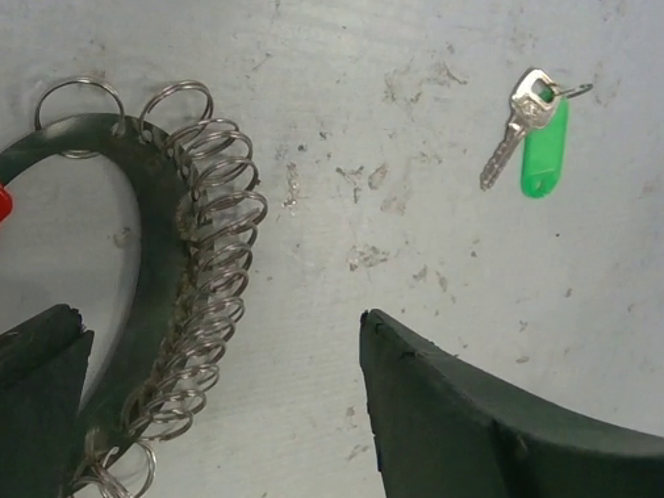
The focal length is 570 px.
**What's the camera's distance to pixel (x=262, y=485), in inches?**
9.4 inches from the camera.

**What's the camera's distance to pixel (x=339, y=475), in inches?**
10.6 inches from the camera.

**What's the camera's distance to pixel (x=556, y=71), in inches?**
10.5 inches from the camera.

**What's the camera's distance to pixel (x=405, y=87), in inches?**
8.5 inches from the camera.

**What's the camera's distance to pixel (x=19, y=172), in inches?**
5.5 inches from the camera.

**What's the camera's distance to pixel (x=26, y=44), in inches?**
5.2 inches from the camera.

